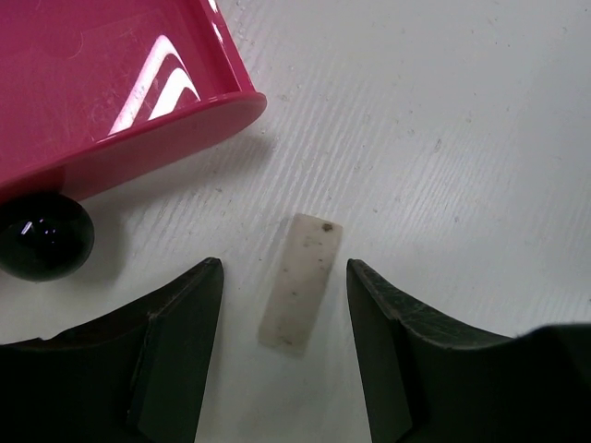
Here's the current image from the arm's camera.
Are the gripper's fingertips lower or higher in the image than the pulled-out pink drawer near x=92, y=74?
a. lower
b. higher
a.
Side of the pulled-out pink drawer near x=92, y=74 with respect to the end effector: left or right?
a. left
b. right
a.
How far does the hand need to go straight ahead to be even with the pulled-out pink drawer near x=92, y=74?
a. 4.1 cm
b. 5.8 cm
b.
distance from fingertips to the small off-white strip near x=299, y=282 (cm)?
1.2 cm.
